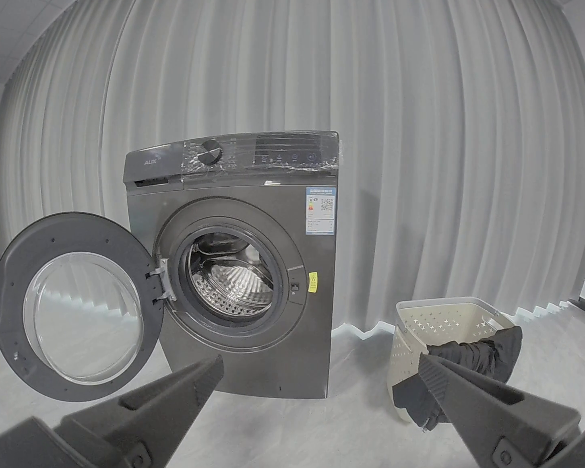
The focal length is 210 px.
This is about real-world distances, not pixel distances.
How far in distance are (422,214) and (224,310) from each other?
90.1cm

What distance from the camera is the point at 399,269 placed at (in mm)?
948

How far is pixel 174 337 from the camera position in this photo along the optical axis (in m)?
0.607

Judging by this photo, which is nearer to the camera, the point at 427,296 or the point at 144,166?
the point at 144,166

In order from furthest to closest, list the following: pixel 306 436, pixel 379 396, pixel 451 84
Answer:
pixel 451 84, pixel 379 396, pixel 306 436

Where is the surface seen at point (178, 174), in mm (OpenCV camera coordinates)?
(-286, -152, 492)

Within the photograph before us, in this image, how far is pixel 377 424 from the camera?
1.584 ft

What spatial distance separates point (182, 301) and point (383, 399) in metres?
0.773

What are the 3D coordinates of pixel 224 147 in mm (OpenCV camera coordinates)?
(-165, -208, 478)

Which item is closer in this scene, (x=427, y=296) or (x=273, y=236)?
(x=273, y=236)

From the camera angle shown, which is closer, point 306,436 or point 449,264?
point 306,436

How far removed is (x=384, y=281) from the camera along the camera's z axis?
0.967 metres

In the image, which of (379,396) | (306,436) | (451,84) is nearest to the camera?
(306,436)

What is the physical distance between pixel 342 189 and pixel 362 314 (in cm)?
63.5

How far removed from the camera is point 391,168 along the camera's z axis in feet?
2.736

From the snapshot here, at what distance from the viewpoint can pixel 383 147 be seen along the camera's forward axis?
2.610ft

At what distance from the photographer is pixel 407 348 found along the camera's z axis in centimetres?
48.9

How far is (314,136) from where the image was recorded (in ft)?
1.498

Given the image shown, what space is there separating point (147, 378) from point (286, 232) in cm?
88.9

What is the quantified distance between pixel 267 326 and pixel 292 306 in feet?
0.335

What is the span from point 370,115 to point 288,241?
0.707 m

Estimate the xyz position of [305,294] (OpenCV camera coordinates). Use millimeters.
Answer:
(33, 157, 531)

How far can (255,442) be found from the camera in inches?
18.20
